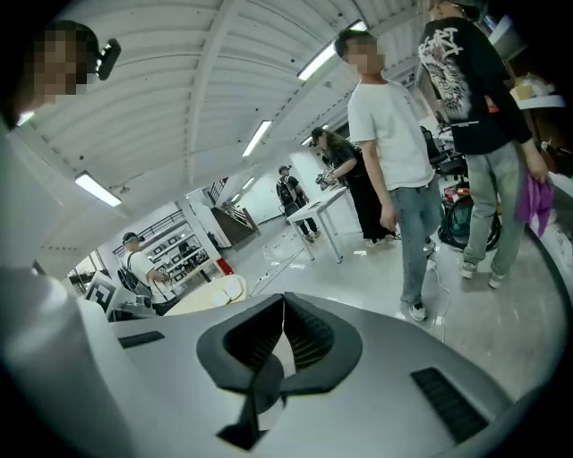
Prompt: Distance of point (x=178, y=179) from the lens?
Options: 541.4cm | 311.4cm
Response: 311.4cm

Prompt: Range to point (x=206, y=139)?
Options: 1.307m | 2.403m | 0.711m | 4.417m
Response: 2.403m

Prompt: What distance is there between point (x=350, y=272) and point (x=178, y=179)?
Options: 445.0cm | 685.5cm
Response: 445.0cm

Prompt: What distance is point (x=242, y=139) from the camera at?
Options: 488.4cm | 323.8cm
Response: 323.8cm

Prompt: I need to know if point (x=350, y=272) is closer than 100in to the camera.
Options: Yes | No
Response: Yes

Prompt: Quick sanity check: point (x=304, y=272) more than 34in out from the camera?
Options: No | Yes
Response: Yes

